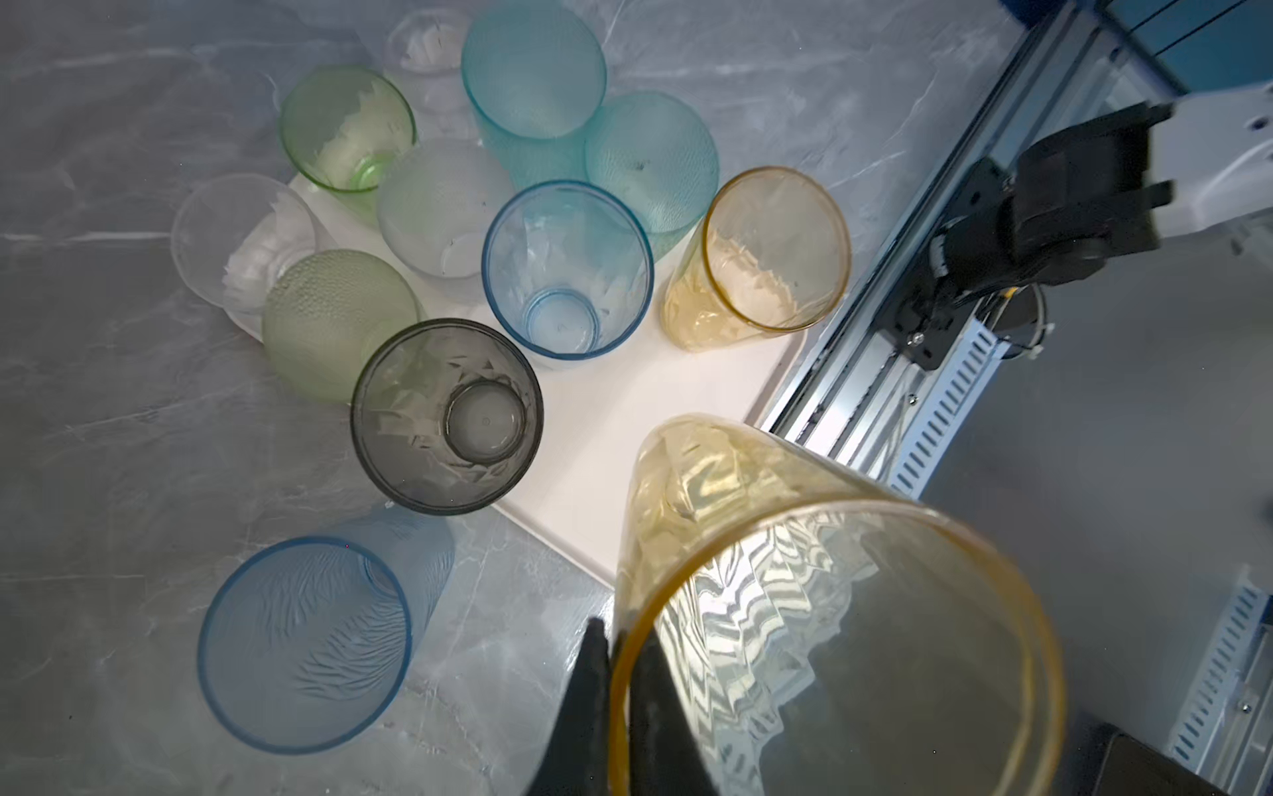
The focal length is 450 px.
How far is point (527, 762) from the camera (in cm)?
32.9
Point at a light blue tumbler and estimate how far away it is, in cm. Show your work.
Pixel: (532, 64)
Endpoints: (472, 102), (606, 82)
Span in the image = √((606 − 472)² + (102 − 82)²) = 135 px
Actual span ≈ 7.5 cm
Depth = focal length × actual span ÷ span in the image = 450 × 7.5 ÷ 135 = 25.0 cm
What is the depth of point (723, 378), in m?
0.37
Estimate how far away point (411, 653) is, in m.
0.20
